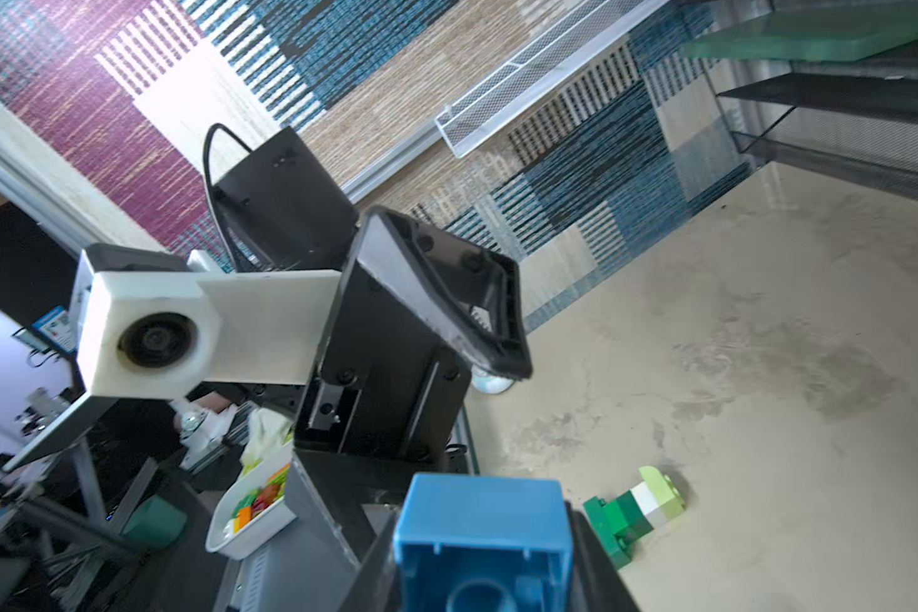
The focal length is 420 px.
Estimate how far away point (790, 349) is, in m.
0.517
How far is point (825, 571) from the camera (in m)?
0.366
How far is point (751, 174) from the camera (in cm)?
77.1
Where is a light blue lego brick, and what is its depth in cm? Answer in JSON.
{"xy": [484, 575], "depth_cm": 7.6}
